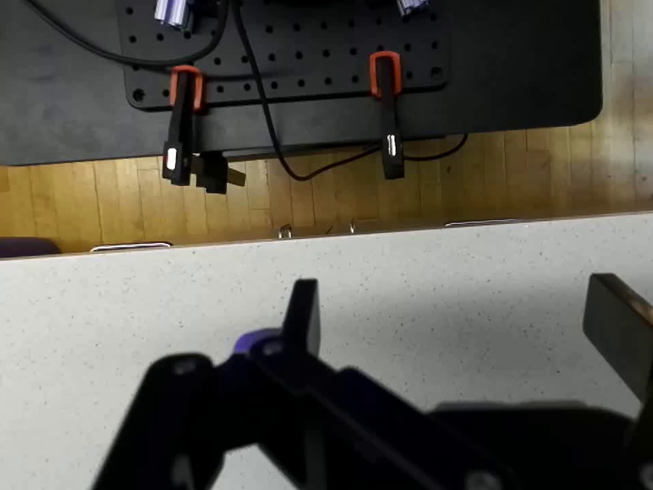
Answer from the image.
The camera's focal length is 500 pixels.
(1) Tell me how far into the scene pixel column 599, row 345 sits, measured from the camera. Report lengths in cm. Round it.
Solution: ~15 cm
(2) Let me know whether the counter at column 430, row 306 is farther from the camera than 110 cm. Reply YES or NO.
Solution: NO
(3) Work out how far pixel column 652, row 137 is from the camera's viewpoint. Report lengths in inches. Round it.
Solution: ~52 in
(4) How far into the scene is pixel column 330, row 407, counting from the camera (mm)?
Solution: ~89 mm
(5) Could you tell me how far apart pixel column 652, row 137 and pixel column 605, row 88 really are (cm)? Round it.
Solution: ~19 cm
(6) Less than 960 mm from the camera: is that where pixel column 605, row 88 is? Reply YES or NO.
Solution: NO
